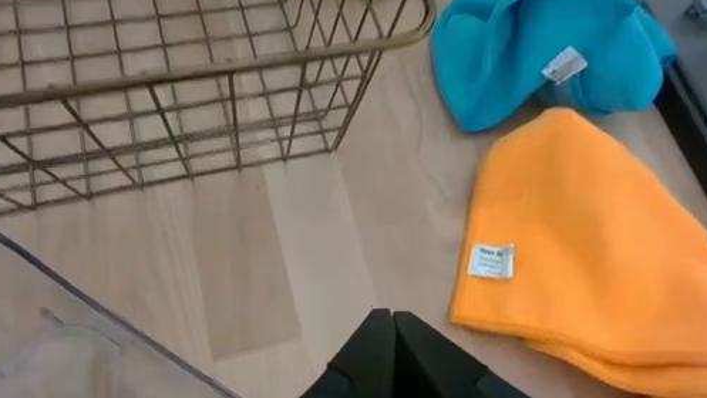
> To drag the cloth at 507,29 toward the middle of the image, which side of it do you hold, left or right?
Left
> Would turning the camera to the right make the cloth at 507,29 drift toward the edge of the frame?
No
> To centre the towel at 598,277 in the frame, would a right or left pan of the camera help?
Right
